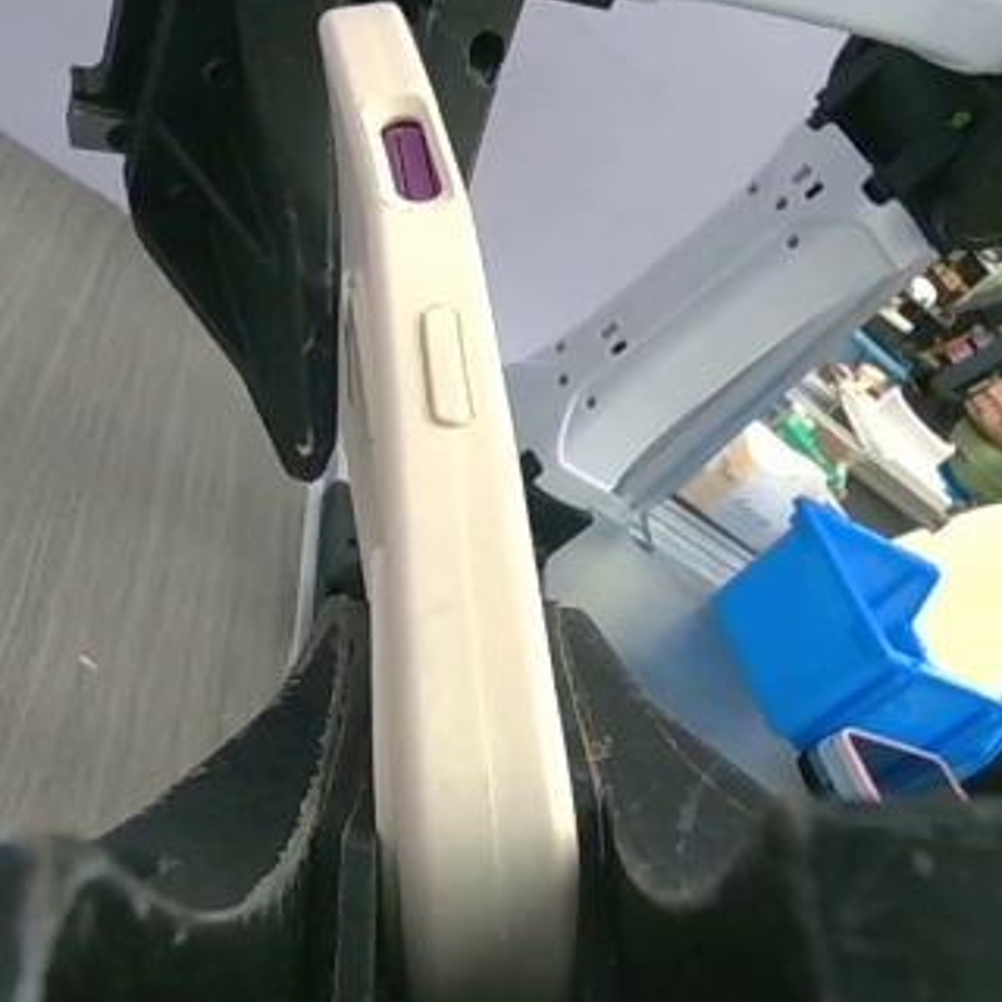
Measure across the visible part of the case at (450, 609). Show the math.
Actual size ≈ 1.3 cm
Edges: (370, 615), (538, 603)
Size in pixels = √((538 - 370)² + (615 - 603)²) = 168 px
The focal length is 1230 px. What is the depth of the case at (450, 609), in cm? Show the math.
Distance from the camera = focal length · actual size / size in pixels = 1230 · 1.3 / 168 = 9.5 cm
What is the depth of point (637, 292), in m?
0.55
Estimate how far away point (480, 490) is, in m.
0.10
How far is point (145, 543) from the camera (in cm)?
57.8
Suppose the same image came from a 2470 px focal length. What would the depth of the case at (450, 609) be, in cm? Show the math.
Distance from the camera = focal length · actual size / size in pixels = 2470 · 1.3 / 168 = 19.1 cm
